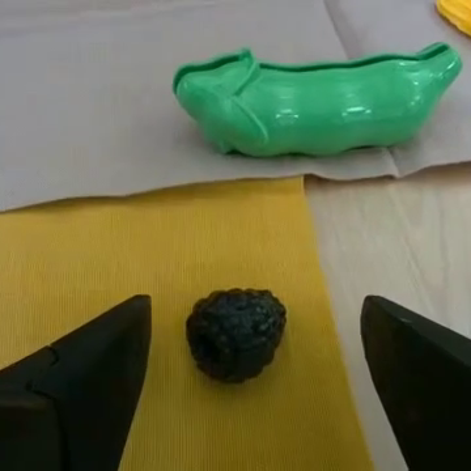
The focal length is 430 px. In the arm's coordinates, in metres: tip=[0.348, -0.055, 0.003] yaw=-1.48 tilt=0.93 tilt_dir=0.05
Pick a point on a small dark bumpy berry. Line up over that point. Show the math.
Small dark bumpy berry: pixel (236, 321)
Going straight down, the gripper lands at: (257, 313)
Offset right in the picture ≈ -0.006 m
Offset up in the picture ≈ -0.004 m
Picture right, in the arm's axes = (cos(yaw), sin(yaw)) = (cos(-1.48), sin(-1.48)) = (0.091, -0.996)
Picture up, in the arm's axes = (-sin(yaw), cos(yaw)) = (0.996, 0.091)
Move = offset right × picture right + offset up × picture up = -0.006 × (0.091, -0.996) + (-0.004) × (0.996, 0.091) = (-0.005, 0.006) m
Goal = tip + move = (0.348, -0.055) + (-0.005, 0.006) = (0.343, -0.049) m
Length of the move = √((-0.005)² + 0.006²) = 0.008 m
Already lined up (within 0.02 m)? 0.008 < 0.02, so yes
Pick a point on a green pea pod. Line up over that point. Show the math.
Green pea pod: pixel (321, 109)
Going straight down, the gripper lands at: (257, 313)
Offset right in the picture ≈ 0.021 m
Offset up in the picture ≈ 0.062 m
Picture right, in the arm's axes = (cos(yaw), sin(yaw)) = (cos(-1.48), sin(-1.48)) = (0.091, -0.996)
Picture up, in the arm's axes = (-sin(yaw), cos(yaw)) = (0.996, 0.091)
Move = offset right × picture right + offset up × picture up = 0.021 × (0.091, -0.996) + 0.062 × (0.996, 0.091) = (0.064, -0.015) m
Goal = tip + move = (0.348, -0.055) + (0.064, -0.015) = (0.412, -0.070) m
Length of the move = √(0.064² + (-0.015)²) = 0.066 m
Already lined up (within 0.02 m)? 0.066 ≥ 0.02, so no
